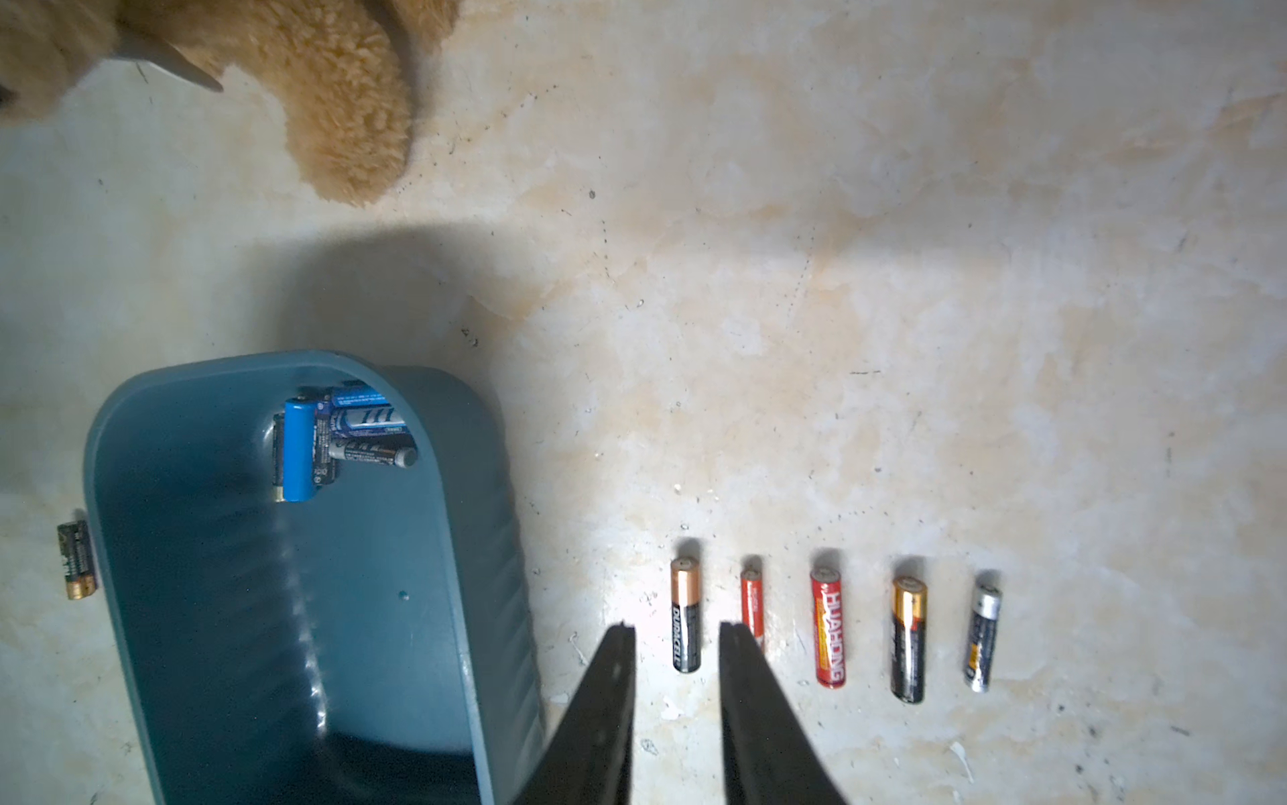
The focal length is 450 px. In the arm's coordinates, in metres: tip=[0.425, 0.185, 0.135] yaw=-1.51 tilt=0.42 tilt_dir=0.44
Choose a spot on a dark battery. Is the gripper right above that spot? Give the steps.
Dark battery: pixel (909, 588)
Going straight down, the gripper lands at: (706, 491)
Gap right in the image ≈ 0.089 m
Gap up in the image ≈ -0.033 m
Image right, in the arm's axes = (cos(yaw), sin(yaw)) = (cos(-1.51), sin(-1.51)) = (0.061, -0.998)
Image up, in the arm's axes = (-sin(yaw), cos(yaw)) = (0.998, 0.061)
Move = gap right * image right + gap up * image up = 0.089 * (0.061, -0.998) + (-0.033) * (0.998, 0.061) = (-0.028, -0.091) m
Target = tip + move = (0.425, 0.185) + (-0.028, -0.091) = (0.397, 0.094) m
Length of the move = sqrt((-0.028)^2 + (-0.091)^2) = 0.095 m
Lined up (within 0.02 m)? 0.095 >= 0.02, so no
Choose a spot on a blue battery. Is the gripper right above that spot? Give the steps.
Blue battery: pixel (301, 409)
Going straight down, the gripper lands at: (706, 491)
Gap right in the image ≈ -0.199 m
Gap up in the image ≈ 0.032 m
Image right, in the arm's axes = (cos(yaw), sin(yaw)) = (cos(-1.51), sin(-1.51)) = (0.061, -0.998)
Image up, in the arm's axes = (-sin(yaw), cos(yaw)) = (0.998, 0.061)
Move = gap right * image right + gap up * image up = -0.199 * (0.061, -0.998) + 0.032 * (0.998, 0.061) = (0.020, 0.201) m
Target = tip + move = (0.425, 0.185) + (0.020, 0.201) = (0.445, 0.386) m
Length of the move = sqrt(0.020^2 + 0.201^2) = 0.202 m
Lined up (within 0.02 m)? 0.202 >= 0.02, so no
